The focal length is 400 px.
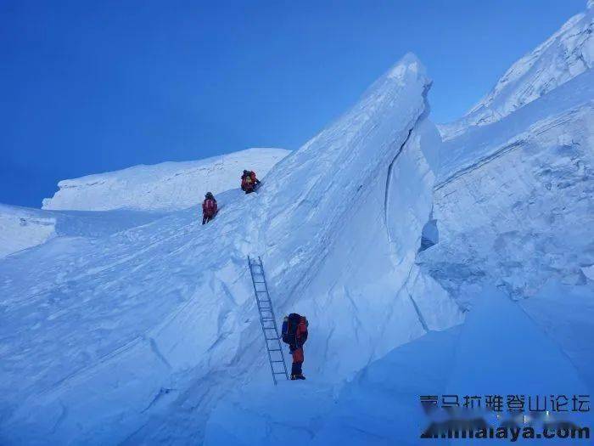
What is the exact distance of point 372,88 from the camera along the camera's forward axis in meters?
12.5

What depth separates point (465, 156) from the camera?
30.3 feet

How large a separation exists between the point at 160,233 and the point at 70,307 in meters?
3.84

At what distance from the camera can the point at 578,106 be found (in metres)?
7.53

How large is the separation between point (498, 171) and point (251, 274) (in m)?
5.52

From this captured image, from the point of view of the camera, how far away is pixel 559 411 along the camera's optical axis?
3.85m

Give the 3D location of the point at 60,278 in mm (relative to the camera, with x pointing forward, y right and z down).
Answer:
(10461, -6235, 1455)

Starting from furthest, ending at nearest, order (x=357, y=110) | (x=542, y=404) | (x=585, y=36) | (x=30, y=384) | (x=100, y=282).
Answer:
1. (x=585, y=36)
2. (x=357, y=110)
3. (x=100, y=282)
4. (x=30, y=384)
5. (x=542, y=404)

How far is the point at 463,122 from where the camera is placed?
27.0m

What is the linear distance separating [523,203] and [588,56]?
2349 centimetres

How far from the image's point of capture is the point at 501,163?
27.1 feet

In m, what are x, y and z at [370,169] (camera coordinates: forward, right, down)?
(9.48, 1.75, -1.28)

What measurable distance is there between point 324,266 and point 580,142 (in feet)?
17.6

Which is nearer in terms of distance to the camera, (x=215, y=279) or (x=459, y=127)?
(x=215, y=279)

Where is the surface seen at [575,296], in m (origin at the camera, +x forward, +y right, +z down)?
(6.83, 4.80, 1.26)

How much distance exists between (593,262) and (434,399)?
15.2 feet

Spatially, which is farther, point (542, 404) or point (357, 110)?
point (357, 110)

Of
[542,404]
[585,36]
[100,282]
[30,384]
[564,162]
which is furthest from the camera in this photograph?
[585,36]

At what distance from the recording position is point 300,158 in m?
10.5

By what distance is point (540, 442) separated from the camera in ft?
12.0

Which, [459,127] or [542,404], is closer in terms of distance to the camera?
[542,404]

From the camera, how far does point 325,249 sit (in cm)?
844

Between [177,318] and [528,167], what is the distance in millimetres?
7281
